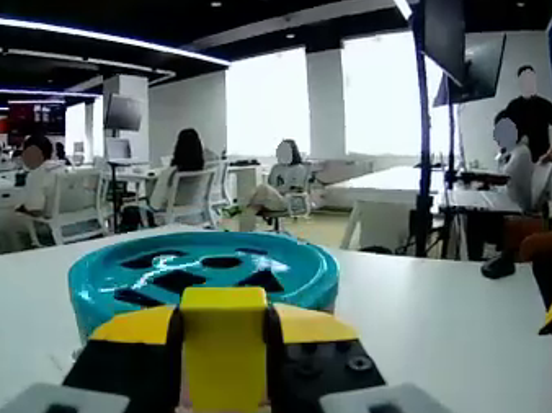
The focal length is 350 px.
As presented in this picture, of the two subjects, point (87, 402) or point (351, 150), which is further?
point (351, 150)

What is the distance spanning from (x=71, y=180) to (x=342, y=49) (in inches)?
165.42

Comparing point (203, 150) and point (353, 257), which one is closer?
point (353, 257)

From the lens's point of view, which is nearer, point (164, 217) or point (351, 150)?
point (164, 217)

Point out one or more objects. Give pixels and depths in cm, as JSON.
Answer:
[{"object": "yellow block", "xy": [226, 350], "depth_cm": 12.0}]

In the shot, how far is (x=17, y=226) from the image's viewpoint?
2.167 metres

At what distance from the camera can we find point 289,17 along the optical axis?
161.40 inches

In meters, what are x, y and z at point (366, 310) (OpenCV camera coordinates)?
(0.163, 0.185, 0.575)

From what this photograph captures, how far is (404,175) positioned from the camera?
2920 millimetres

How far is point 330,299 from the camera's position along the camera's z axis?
0.208 metres

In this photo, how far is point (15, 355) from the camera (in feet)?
1.156

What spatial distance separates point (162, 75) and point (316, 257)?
6146 millimetres

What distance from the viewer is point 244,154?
5.622m

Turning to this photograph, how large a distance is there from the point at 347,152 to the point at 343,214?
920mm

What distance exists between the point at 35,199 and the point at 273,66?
13.981 ft

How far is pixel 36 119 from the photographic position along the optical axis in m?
2.594

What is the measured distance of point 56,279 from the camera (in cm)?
63.7

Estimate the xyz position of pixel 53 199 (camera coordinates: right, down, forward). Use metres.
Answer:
(-1.541, -0.003, 2.038)
